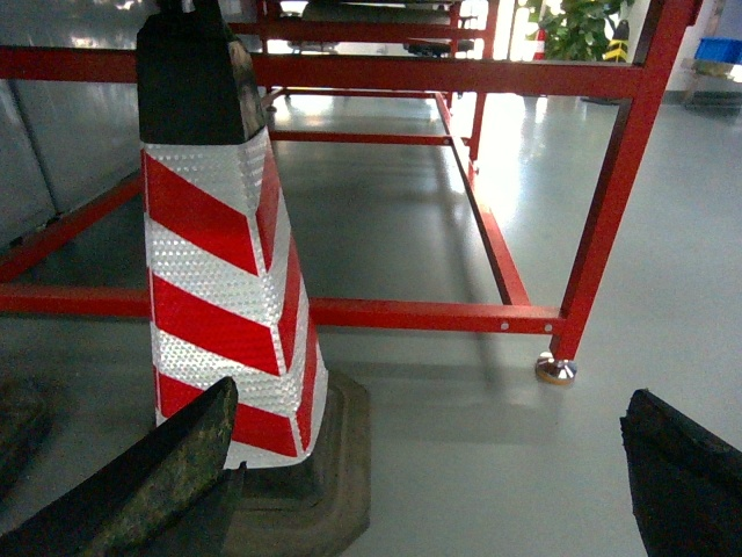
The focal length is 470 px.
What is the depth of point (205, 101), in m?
0.431
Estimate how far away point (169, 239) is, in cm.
48.2
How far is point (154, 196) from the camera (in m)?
0.464
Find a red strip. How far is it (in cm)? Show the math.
Location: (181, 208)
Opposite edges: (146, 184), (252, 251)
Span in pixels = √((252 − 146)² + (251 − 184)²) = 125 px
Physical span ≈ 12.2 cm
Distance from the camera = focal length × physical span ÷ span in pixels = 470 × 12.2 ÷ 125 = 45.9 cm
